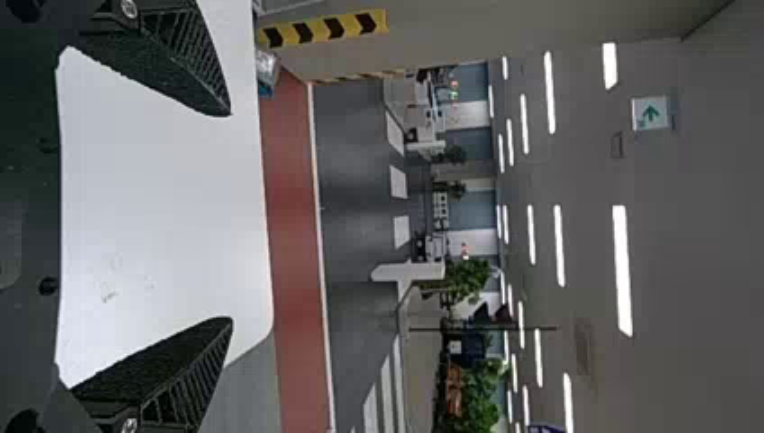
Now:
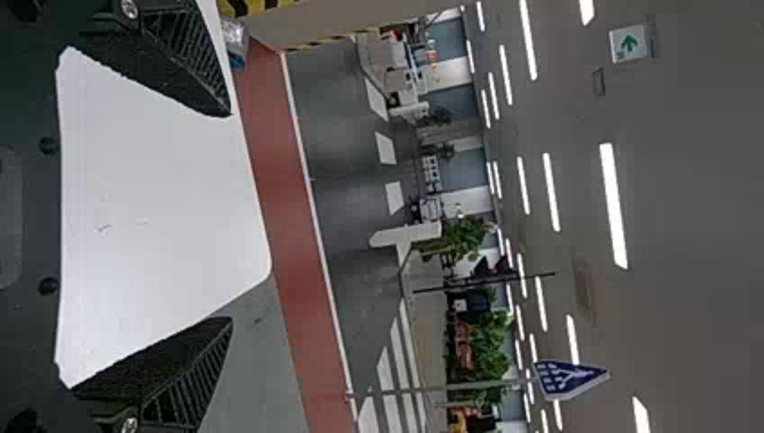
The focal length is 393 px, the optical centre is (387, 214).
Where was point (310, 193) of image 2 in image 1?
[319, 222]
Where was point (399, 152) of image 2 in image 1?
[410, 187]
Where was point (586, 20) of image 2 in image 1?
[609, 85]
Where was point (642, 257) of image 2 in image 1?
[647, 327]
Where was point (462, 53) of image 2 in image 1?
[483, 96]
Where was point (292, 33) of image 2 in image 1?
[322, 67]
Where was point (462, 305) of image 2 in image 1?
[456, 347]
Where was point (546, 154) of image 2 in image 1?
[558, 206]
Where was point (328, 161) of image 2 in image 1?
[341, 190]
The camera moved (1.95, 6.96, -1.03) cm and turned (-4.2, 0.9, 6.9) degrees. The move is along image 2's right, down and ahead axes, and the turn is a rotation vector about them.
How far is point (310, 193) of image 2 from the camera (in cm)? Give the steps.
Same point in image 1: (319, 222)
Lens distortion: small
Corrected for the turn = (319, 222) rotated by (4.2, -0.9, -6.9) degrees = (312, 202)
Parallax in y = 202 - 193 = 9 px, too small to triangulate
Depth ≈ 324.8 cm
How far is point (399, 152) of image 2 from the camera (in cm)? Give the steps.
Same point in image 1: (410, 187)
Lens distortion: small
Corrected for the turn = (410, 187) rotated by (4.2, -0.9, -6.9) degrees = (399, 156)
Parallax in y = 156 - 152 = 4 px, too small to triangulate
Depth ≈ 910.0 cm
